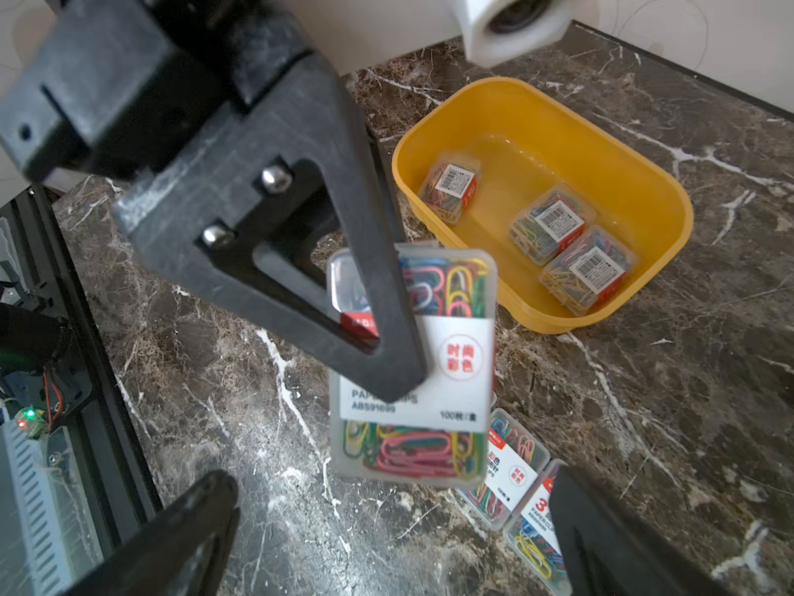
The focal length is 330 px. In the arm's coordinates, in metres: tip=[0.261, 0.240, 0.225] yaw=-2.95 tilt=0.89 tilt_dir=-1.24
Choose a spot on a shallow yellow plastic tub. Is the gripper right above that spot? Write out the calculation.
Shallow yellow plastic tub: pixel (528, 88)
Spot straight below the gripper: (396, 486)
Error right in the picture ~ 0.108 m
Error up in the picture ~ 0.317 m
Picture right, in the arm's axes = (cos(yaw), sin(yaw)) = (cos(-2.95), sin(-2.95)) = (-0.982, -0.190)
Picture up, in the arm's axes = (-sin(yaw), cos(yaw)) = (0.190, -0.982)
Move = error right * picture right + error up * picture up = 0.108 * (-0.982, -0.190) + 0.317 * (0.190, -0.982) = (-0.046, -0.332) m
Goal = tip + move = (0.261, 0.240) + (-0.046, -0.332) = (0.215, -0.092) m
Length of the move = sqrt((-0.046)**2 + (-0.332)**2) = 0.335 m
Lined up (within 0.02 m)? 0.335 >= 0.02, so no
